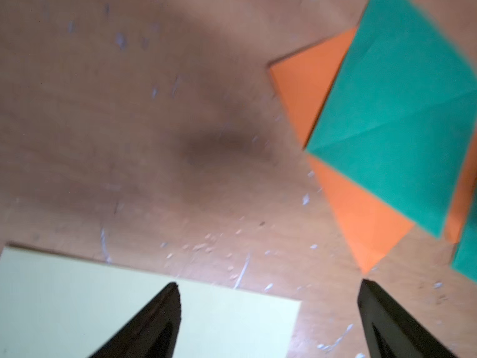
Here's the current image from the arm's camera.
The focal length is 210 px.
In the left-right direction, how far is the green sheet at (392, 134) from the fingers? Answer: 12.4 cm to the right
gripper has to go left to reach the paper at (58, 302)? Answer: yep
Homework: given the wrist camera view, must the robot's hand move up or down to point directly at the green sheet at (392, 134)? Answer: up
How far in the gripper's pointing direction does the paper at (58, 302) lie beyond the fingertips? Answer: 1.8 cm
Project the fingertip-to-green sheet at (392, 134) vector onto the approach axis: how long is it? Answer: 14.0 cm
